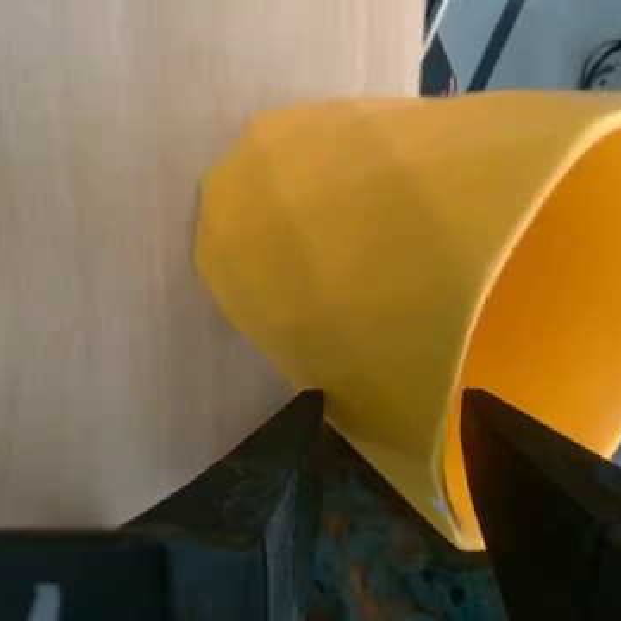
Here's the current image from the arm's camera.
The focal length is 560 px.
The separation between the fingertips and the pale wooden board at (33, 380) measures 9 cm.
